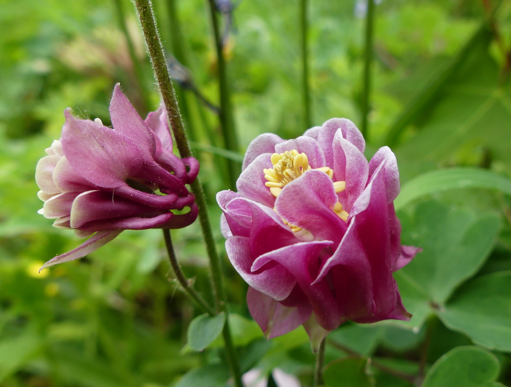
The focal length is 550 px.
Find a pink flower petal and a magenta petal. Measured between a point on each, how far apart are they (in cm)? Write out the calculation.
Pink flower petal: pixel (349, 168), depth ≈ 11.8 cm
Magenta petal: pixel (377, 239), depth ≈ 11.6 cm
Gap across the image ≈ 1.6 cm
Depth gap = 11.8 - 11.6 = 0.2 cm
Total distance = sqrt(gap across the image^2 + depth gap^2) = sqrt(1.6^2 + 0.2^2) = 1.6 cm
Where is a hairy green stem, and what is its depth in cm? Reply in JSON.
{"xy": [182, 277], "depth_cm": 13.2}
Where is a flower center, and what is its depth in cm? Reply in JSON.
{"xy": [294, 171], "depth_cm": 12.6}
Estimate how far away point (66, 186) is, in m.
0.115
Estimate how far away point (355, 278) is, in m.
0.117
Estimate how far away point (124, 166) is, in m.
0.116
